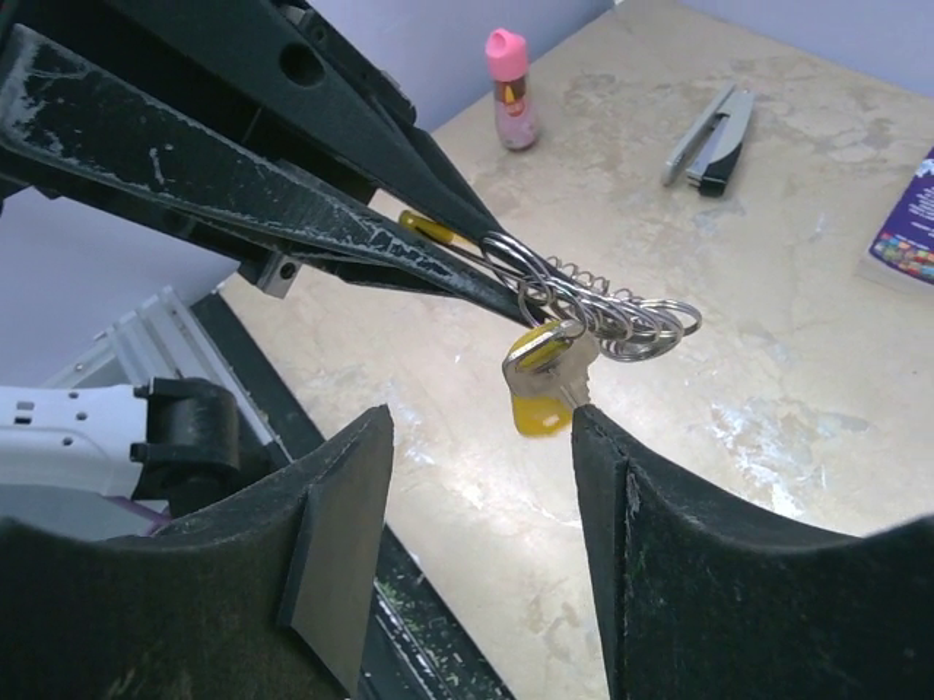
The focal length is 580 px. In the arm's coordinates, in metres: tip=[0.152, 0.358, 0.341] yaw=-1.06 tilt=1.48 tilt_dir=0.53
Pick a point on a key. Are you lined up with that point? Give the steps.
Key: at (540, 382)
Going straight down, the gripper lands at: (563, 619)
Error right in the image ≈ 0.018 m (measured in the arm's xy plane; from this camera angle, the point appears left of the landing spot)
Error up in the image ≈ 0.005 m
Image right, in the arm's axes = (cos(yaw), sin(yaw)) = (cos(-1.06), sin(-1.06)) = (0.489, -0.872)
Image up, in the arm's axes = (-sin(yaw), cos(yaw)) = (0.872, 0.489)
Move = error right · image right + error up · image up = 0.018 · (0.489, -0.872) + 0.005 · (0.872, 0.489) = (0.013, -0.013) m
New position = tip + move = (0.152, 0.358) + (0.013, -0.013) = (0.165, 0.345) m
Length of the move = √(0.013² + (-0.013)²) = 0.018 m
Lined up (within 0.02 m)? 0.018 < 0.02, so yes
